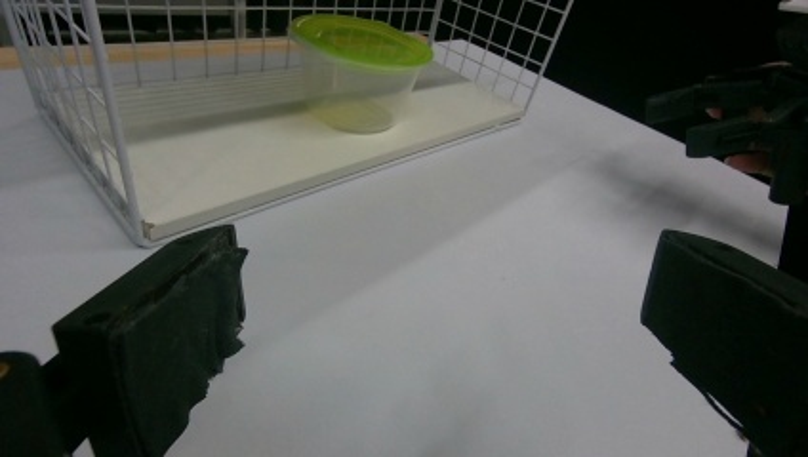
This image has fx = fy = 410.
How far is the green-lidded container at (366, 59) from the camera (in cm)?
29.9
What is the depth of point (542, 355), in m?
0.22
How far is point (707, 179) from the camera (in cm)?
46.4
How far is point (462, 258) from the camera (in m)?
0.26
